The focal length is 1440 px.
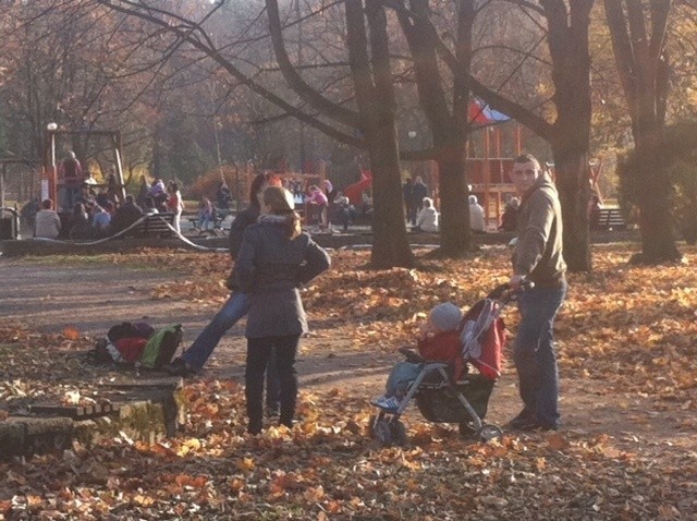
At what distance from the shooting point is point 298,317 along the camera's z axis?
9.10 metres

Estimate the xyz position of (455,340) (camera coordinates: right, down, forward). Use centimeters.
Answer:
(65, 49, 873)

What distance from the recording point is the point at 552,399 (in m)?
9.43

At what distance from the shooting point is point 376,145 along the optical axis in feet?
73.6

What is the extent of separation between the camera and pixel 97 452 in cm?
773

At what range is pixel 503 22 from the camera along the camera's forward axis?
40.7m

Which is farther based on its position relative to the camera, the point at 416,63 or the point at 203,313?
the point at 416,63

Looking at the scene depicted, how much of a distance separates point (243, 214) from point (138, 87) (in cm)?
3568

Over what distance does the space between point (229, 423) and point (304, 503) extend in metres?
2.91

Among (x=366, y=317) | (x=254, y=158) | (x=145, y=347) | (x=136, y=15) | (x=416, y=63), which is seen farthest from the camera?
(x=254, y=158)

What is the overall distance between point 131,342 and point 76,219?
24.7 metres

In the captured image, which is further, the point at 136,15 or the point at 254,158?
the point at 254,158

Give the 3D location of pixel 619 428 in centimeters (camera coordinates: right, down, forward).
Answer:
(185, 115, 980)

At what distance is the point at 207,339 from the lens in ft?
38.6

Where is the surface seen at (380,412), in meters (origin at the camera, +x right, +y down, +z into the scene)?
(0.19, 0.92, 8.71)

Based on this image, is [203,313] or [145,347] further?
[203,313]

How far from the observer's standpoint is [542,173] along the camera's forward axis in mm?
9516

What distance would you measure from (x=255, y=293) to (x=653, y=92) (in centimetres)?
1800

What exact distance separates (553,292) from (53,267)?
19988mm

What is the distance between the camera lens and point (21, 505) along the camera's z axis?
21.7 ft

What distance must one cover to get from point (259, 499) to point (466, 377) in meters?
2.29

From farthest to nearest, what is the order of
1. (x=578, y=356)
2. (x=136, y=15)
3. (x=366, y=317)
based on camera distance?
1. (x=136, y=15)
2. (x=366, y=317)
3. (x=578, y=356)

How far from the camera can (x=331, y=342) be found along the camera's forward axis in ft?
48.9
